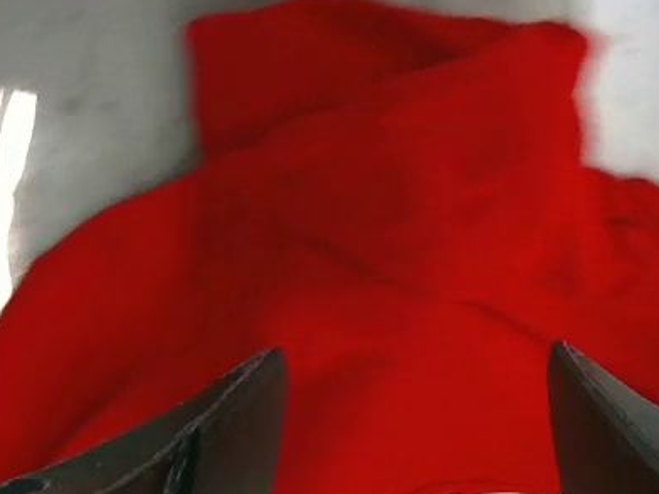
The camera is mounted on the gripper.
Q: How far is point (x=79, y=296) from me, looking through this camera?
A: 29.6 centimetres.
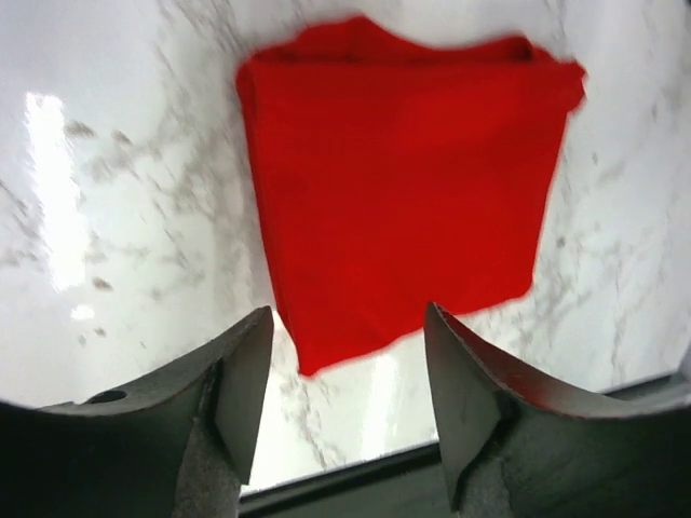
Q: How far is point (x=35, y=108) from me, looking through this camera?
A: 21.2 centimetres.
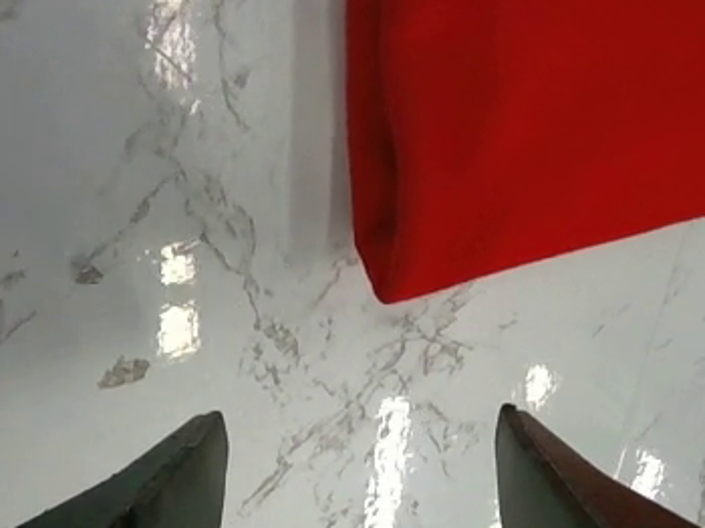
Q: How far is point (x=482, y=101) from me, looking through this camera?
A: 16.8 centimetres.
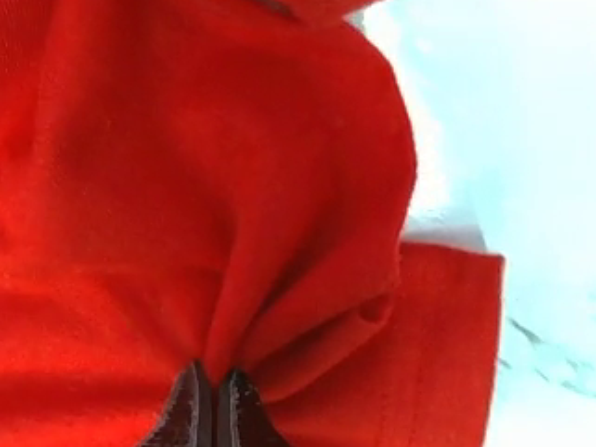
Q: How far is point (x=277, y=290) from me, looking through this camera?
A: 13.8 centimetres.
